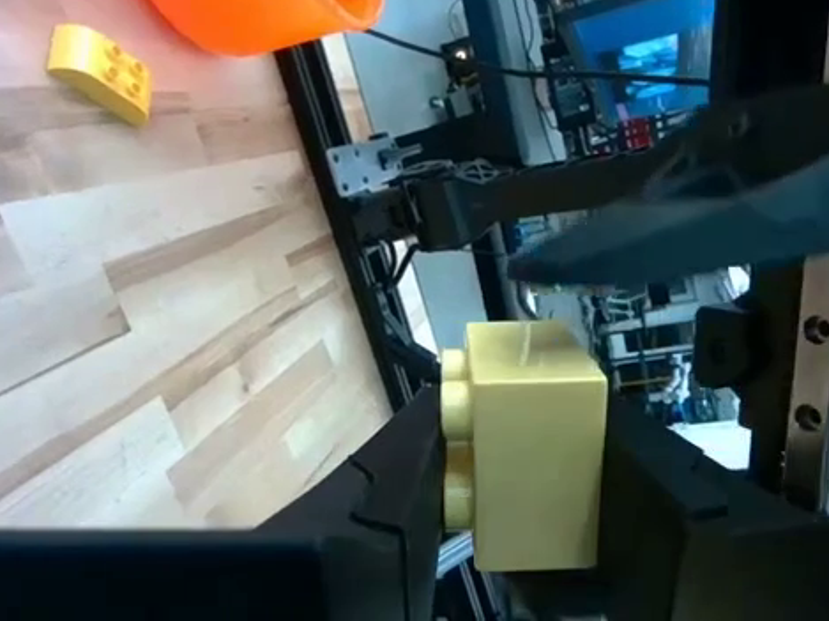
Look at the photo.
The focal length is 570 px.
Please work out how wide the yellow block at (89, 64) is. Roughly 37 mm.
Tell me the distance from the viewpoint to the yellow block at (89, 64). Looks like 332 mm.
